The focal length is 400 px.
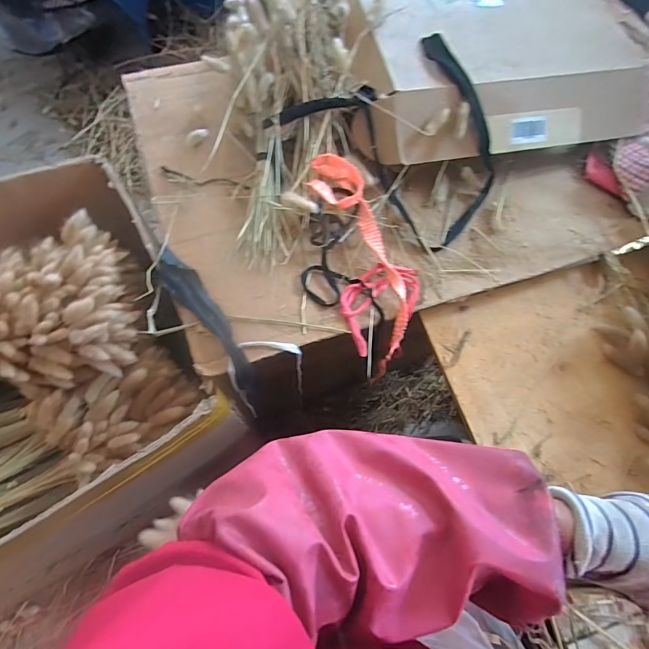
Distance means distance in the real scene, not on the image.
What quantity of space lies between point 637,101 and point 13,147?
1.526 metres

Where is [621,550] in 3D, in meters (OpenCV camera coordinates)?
(0.164, 0.125, 0.222)

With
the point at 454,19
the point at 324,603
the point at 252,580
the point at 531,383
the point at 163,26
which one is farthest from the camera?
the point at 163,26

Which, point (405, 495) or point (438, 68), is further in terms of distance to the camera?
point (438, 68)

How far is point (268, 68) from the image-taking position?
19.87 inches

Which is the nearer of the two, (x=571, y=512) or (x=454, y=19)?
(x=571, y=512)

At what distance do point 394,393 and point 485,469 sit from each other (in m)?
0.705

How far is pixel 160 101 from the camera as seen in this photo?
0.562m

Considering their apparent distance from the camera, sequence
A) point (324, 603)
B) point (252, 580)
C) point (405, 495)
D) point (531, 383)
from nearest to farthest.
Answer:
point (252, 580)
point (324, 603)
point (405, 495)
point (531, 383)

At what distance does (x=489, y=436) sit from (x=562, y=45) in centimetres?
50.5

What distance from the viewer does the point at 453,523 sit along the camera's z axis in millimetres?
232

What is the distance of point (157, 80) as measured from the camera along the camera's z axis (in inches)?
22.91

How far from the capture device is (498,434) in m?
0.438

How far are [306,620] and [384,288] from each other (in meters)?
0.326

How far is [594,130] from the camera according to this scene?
528mm

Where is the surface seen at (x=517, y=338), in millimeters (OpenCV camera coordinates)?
(230, 16, 480)

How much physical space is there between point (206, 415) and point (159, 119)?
0.406m

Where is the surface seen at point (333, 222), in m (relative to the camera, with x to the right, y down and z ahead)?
(0.011, -0.123, 0.486)

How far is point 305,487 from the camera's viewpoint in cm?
25.6

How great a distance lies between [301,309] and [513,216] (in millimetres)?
305

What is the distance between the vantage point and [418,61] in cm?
49.4

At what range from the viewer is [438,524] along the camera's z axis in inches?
9.39
